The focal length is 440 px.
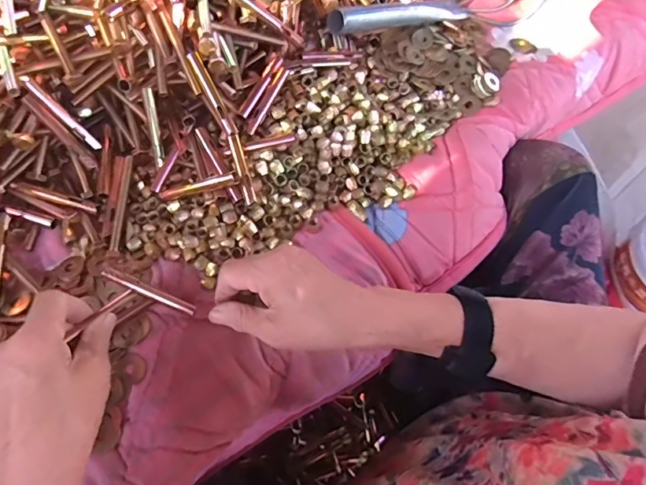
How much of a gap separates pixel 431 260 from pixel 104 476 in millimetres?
335

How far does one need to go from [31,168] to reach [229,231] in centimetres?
20.1

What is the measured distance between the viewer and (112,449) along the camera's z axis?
0.34 meters

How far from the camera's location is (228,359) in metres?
0.38

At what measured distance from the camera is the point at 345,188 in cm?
46.4

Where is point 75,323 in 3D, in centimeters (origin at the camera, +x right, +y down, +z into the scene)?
(-18.3, 5.9, 31.8)

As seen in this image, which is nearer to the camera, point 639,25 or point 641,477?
point 641,477

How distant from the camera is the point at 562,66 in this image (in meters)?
0.55

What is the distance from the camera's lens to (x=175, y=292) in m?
0.40

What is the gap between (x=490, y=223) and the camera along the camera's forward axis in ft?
1.52

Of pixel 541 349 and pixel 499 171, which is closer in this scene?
pixel 541 349

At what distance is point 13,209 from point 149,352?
0.19m

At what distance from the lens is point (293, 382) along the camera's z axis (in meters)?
0.40

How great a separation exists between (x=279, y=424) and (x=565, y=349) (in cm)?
27.6

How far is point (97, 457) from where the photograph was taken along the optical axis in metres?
0.33

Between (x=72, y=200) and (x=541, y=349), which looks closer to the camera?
(x=541, y=349)

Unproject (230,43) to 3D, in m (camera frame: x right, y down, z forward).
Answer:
(-0.097, -0.207, 0.447)

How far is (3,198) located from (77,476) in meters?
0.28

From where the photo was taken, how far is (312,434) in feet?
2.39

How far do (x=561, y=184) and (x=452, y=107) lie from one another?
14.2 centimetres

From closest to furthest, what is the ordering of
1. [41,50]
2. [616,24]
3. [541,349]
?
[541,349] < [41,50] < [616,24]

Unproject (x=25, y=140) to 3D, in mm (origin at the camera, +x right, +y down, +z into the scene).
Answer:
(-267, -91, 377)

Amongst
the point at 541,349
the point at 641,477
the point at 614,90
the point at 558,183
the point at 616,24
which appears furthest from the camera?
the point at 614,90
